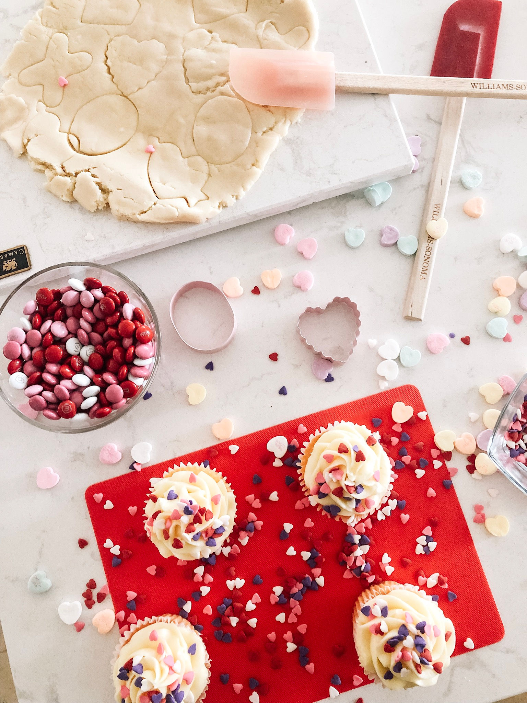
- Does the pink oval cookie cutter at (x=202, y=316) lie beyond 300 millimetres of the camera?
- Yes
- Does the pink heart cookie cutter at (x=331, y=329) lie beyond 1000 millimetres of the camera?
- No
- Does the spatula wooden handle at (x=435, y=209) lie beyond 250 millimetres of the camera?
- Yes
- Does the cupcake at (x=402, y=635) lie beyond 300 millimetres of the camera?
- Yes
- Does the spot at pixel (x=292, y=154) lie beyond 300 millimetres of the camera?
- Yes
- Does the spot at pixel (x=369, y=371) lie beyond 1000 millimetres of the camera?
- No
